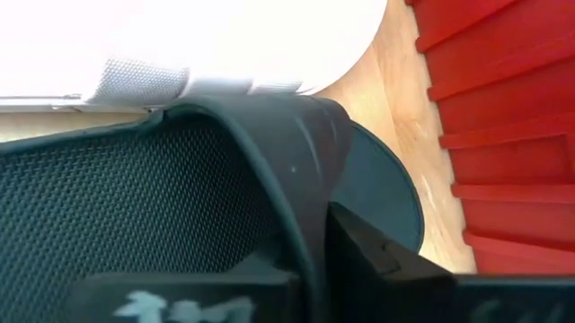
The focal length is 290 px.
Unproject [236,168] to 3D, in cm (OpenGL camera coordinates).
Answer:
(-2.1, -0.2, -11.6)

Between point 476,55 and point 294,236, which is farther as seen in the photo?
point 476,55

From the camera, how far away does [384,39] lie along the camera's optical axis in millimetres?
172

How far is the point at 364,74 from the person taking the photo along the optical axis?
0.542 feet

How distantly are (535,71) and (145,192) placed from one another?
6.55 inches

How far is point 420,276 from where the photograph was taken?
0.056m

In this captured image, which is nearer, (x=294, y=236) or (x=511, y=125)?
(x=294, y=236)

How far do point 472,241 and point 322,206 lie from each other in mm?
136

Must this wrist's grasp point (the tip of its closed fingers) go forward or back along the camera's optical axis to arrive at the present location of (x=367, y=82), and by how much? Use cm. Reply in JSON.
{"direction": "forward", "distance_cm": 5.6}

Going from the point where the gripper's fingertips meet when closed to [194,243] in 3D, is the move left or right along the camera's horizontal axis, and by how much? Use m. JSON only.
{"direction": "left", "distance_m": 0.047}

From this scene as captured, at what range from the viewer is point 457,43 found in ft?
0.510

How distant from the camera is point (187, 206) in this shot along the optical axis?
110 millimetres

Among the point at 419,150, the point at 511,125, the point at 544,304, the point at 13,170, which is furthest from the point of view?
the point at 419,150

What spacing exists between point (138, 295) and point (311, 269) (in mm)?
41

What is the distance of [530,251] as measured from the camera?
143mm

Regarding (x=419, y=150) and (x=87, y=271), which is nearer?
(x=87, y=271)

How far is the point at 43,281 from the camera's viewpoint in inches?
3.57

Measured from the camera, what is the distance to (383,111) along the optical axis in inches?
6.61

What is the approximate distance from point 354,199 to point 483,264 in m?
0.098

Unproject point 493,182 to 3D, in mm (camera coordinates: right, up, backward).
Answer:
(110, -11, -154)

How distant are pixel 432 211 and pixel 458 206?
0.020 meters

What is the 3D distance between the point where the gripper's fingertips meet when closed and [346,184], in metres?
0.042

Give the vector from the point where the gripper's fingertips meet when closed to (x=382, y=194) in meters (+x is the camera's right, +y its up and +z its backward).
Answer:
(0.038, 0.002, -0.040)

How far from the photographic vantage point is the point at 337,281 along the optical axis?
0.085 m

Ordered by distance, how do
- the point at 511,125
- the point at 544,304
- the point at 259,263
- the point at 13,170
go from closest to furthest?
the point at 544,304 < the point at 259,263 < the point at 13,170 < the point at 511,125

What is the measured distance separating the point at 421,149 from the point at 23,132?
19.1 cm

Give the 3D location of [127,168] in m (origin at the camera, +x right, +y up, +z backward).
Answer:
(-0.056, -0.002, -0.101)
